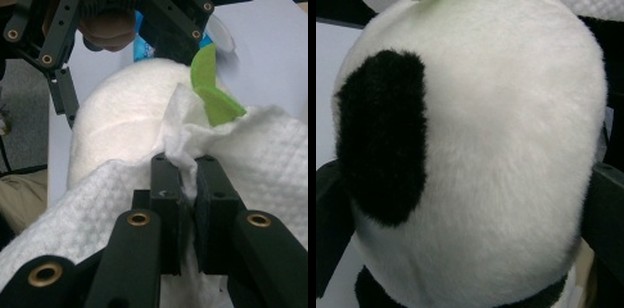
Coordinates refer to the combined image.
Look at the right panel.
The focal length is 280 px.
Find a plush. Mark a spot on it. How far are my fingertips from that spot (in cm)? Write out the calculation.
Where the fingertips would meet: at (463, 172), depth ~ 11.4 cm
Plush: at (488, 159), depth ~ 7.9 cm
Forward = object depth - fingertip depth = 7.9 - 11.4 = -3.5 cm
Right of the fingertips ~ 0.4 cm
Down from the fingertips ~ -0.6 cm
Distance = sqrt(forward**2 + right**2 + down**2) = sqrt((-3.5)**2 + 0.4**2 + (-0.6)**2) = 3.6 cm
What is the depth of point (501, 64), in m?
0.079
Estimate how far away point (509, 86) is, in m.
0.078
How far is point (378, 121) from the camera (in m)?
0.082
